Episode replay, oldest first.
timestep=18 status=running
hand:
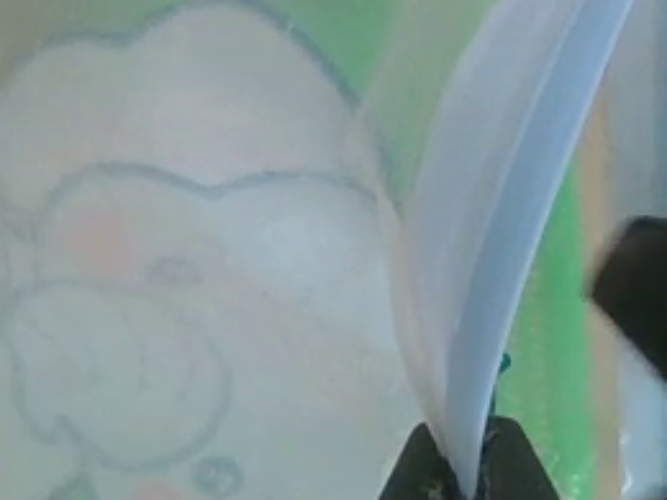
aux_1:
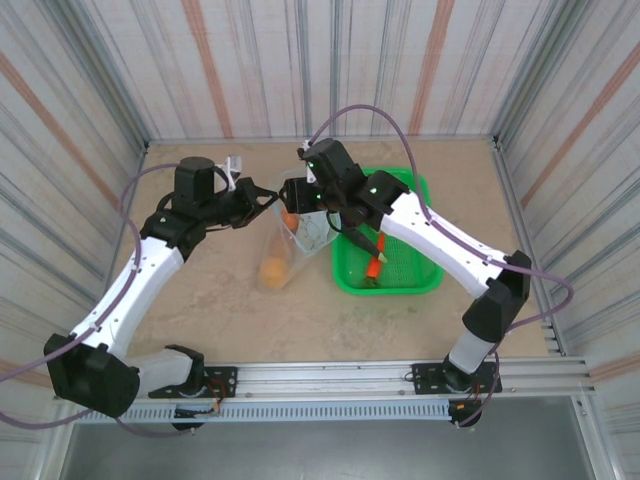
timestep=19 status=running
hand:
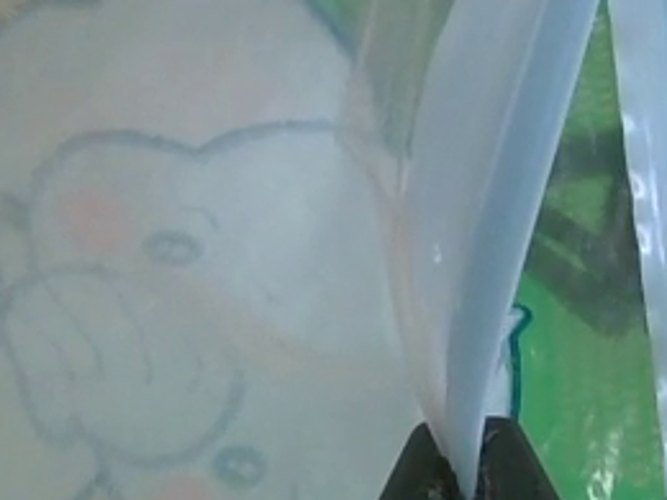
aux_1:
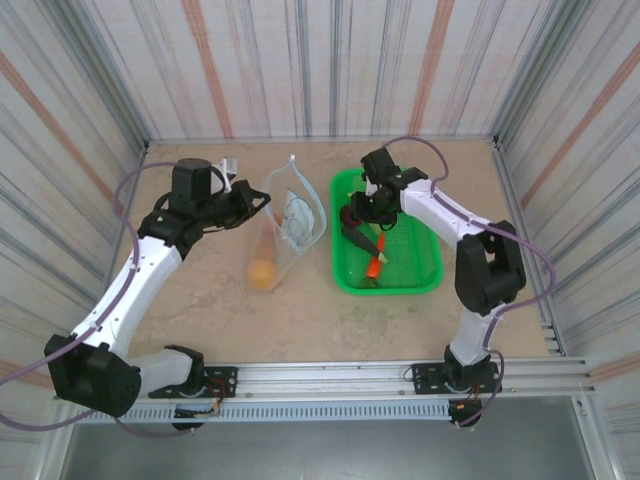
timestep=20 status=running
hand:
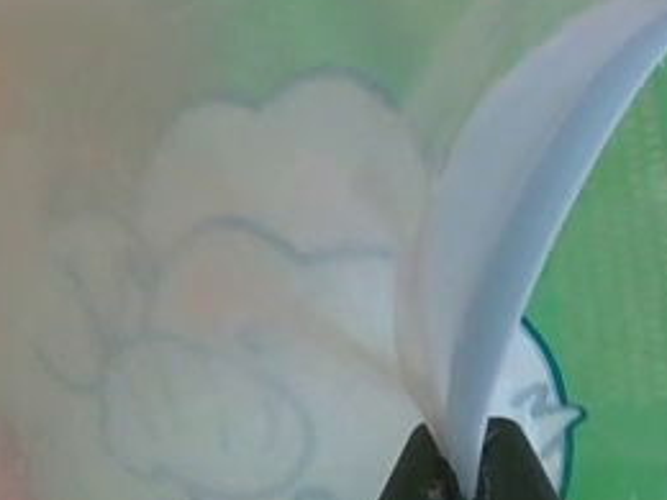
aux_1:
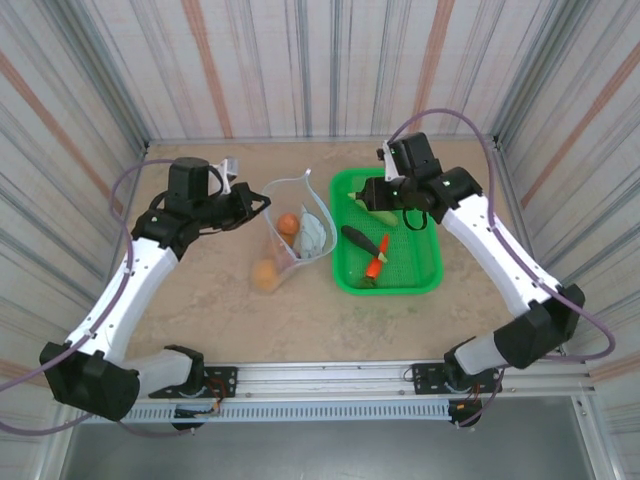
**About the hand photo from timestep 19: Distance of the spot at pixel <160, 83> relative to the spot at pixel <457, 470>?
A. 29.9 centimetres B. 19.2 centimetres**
A. 29.9 centimetres

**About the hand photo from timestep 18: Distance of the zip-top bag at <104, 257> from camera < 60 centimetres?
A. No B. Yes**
B. Yes

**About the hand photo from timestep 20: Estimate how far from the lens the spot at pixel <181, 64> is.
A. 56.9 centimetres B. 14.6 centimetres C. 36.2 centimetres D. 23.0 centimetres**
C. 36.2 centimetres

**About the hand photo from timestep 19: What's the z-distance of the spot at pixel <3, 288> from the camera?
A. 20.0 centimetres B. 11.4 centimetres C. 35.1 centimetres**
C. 35.1 centimetres

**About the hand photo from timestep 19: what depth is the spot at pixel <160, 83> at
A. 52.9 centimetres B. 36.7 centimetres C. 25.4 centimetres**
B. 36.7 centimetres

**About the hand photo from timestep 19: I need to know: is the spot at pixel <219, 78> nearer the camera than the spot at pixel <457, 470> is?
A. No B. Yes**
A. No

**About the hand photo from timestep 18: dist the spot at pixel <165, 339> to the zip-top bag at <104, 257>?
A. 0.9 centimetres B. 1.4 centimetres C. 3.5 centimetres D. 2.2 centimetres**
C. 3.5 centimetres

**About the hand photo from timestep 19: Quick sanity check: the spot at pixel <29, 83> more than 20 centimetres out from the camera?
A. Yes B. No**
A. Yes

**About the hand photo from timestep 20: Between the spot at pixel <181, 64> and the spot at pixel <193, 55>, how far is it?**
0.6 centimetres.

